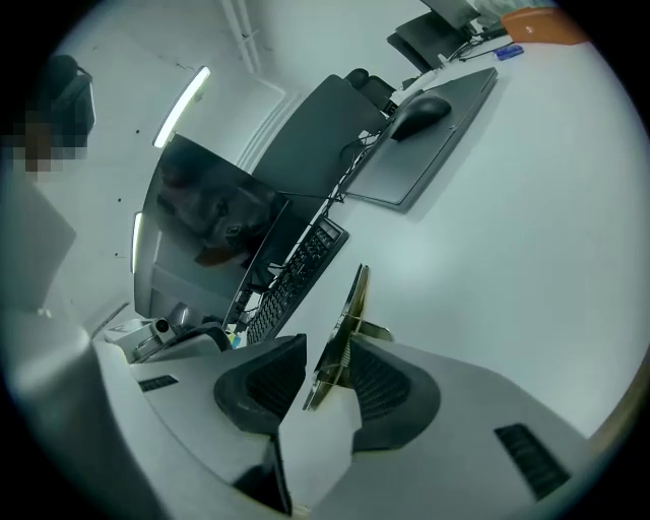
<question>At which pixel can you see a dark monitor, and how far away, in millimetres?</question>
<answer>203,235, 321 mm</answer>
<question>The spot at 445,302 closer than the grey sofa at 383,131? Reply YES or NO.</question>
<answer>No grey sofa in this image.</answer>
